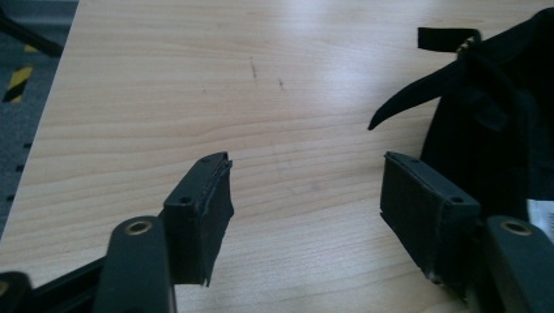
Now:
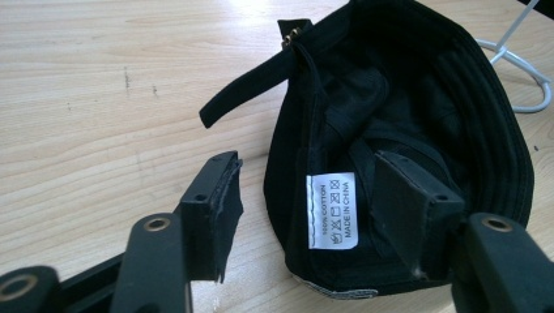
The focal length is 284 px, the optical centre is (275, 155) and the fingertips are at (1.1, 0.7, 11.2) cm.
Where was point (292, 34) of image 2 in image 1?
[466, 43]
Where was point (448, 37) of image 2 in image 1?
out of view
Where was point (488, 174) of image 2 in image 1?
out of view
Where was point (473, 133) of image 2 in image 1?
out of view
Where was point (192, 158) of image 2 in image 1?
[325, 157]
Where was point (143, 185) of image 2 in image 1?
[281, 178]
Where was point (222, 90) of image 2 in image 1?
[392, 97]
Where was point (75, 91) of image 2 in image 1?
[208, 75]
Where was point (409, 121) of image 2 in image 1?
out of view
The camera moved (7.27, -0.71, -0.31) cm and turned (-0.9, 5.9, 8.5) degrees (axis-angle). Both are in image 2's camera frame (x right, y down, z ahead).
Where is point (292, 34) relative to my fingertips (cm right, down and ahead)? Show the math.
Same point in image 1: (466, 43)
Lens distortion: small
Corrected for the turn = (466, 43) rotated by (0.9, -5.9, -8.5) degrees = (410, 21)
Disparity in x = 410 - 292 = 118 px
Pixels from centre = 410 - 275 = 135 px
Depth = (focal length * move right - pixels from centre * move ahead) / disparity = (284 * 7.27 - 135 * (-0.31)) / 118 = (2064.68 - (-41.85)) / 118 = 2106.53 / 118 = 17.9 cm
Right of the camera = (x - centre x) * depth / focal length = (292 - 275) * 17.9 / 284 = 1.1 cm
Down from the camera = (y - centre y) * depth / focal length = (34 - 155) * 17.9 / 284 = -7.6 cm
From the fingertips = (right, down, depth) - fingertips = (1.1, -7.6, 17.9) - (1.1, 0.7, 11.2) = (0.0, -8.3, 6.7) cm
Between the fingers? no
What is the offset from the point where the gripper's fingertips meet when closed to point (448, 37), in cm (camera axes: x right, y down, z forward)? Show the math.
Same point in image 1: out of view, so can't triangulate
Depth ≈ 20.1 cm
Right of the camera ≈ 12.4 cm
Down from the camera ≈ -8.5 cm
From the fingertips = (right, down, depth) - fingertips = (12.4, -8.5, 20.1) - (1.1, 0.7, 11.2) = (11.3, -9.2, 8.9) cm
Between the fingers? no
